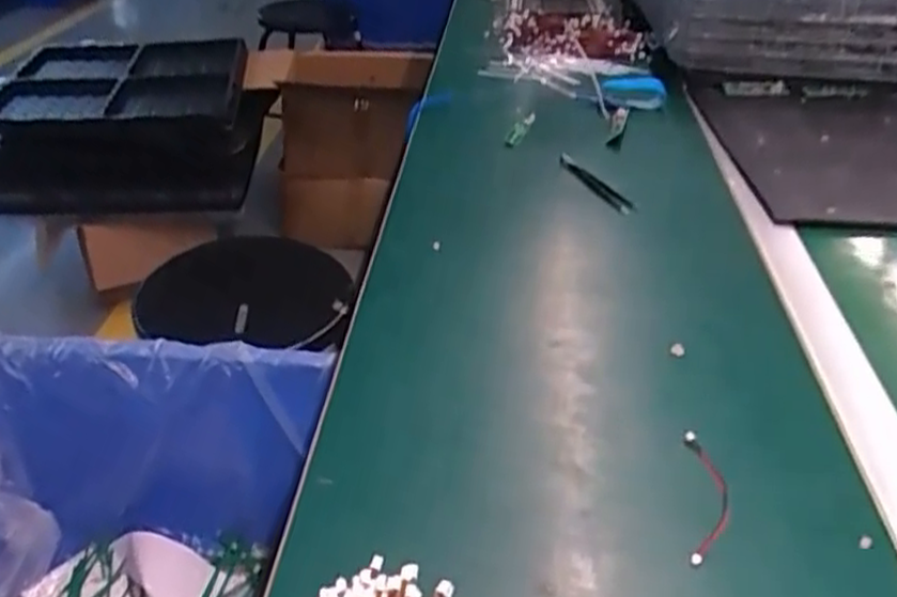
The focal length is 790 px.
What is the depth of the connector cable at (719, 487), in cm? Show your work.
Edges: (691, 430), (700, 565)
Actual size ≈ 8.3 cm
Size in pixels = √((700 - 691)² + (565 - 430)²) = 135 px
Distance from the camera = focal length · actual size / size in pixels = 790 · 8.3 / 135 = 48.6 cm
